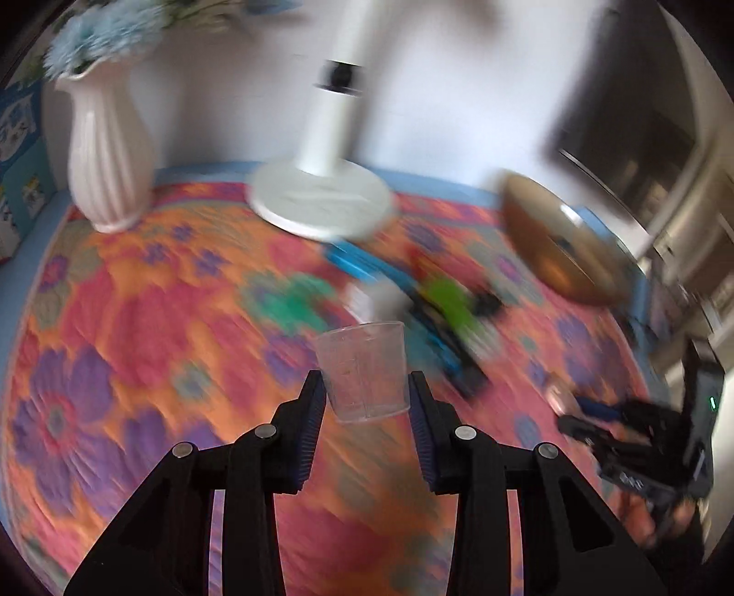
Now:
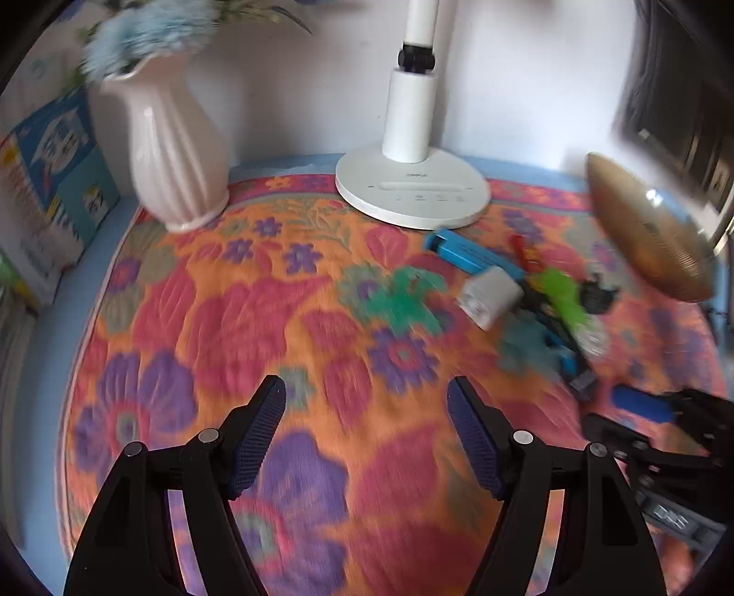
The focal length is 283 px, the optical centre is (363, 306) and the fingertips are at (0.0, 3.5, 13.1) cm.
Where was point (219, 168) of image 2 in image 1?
[145, 172]
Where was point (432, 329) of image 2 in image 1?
[320, 332]
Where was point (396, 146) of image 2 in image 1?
[309, 160]
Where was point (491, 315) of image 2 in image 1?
[375, 320]
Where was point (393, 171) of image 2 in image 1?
[304, 183]
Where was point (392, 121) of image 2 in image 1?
[307, 135]
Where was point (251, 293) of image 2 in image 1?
[163, 295]
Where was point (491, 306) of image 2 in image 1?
[376, 312]
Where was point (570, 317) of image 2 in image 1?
[460, 322]
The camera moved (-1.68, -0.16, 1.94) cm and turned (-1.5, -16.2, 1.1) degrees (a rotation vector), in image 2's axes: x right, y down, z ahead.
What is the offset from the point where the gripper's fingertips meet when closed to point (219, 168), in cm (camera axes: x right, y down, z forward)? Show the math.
Match in image 1: (145, 172)
Lens distortion: too large to triangulate
Depth by eye ≈ 20.5 cm
Right of the camera ≈ -12.8 cm
Down from the camera ≈ -12.2 cm
From the fingertips = (right, down, depth) - fingertips = (-12.8, -12.2, 20.5) - (0.0, 3.5, 13.1) = (-12.8, -15.7, 7.4) cm
Would closing now pinch that exact spot? no
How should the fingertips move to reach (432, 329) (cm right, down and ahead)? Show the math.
Match in image 1: (320, 332)
Lens distortion: small
Corrected for the turn = (320, 332) rotated by (1.5, 16.2, -1.1) degrees = (401, 324)
Shift in x = 401 - 432 = -31 px
Pixels from centre = 401 - 363 = 38 px
Depth = (focal length * move right - pixels from centre * move ahead) / shift = (283 * (-1.68) - 38 * 1.94) / (-31) = (-475.44 - 73.72) / (-31) = -549.16 / (-31) = 17.7 cm
Right of the camera = (x - centre x) * depth / focal length = (432 - 363) * 17.7 / 283 = 4.3 cm
Down from the camera = (y - centre y) * depth / focal length = (329 - 306) * 17.7 / 283 = 1.4 cm
From the fingertips = (right, down, depth) - fingertips = (4.3, 1.4, 17.7) - (0.0, 3.5, 13.1) = (4.3, -2.1, 4.6) cm
Would closing now pinch that exact spot? no
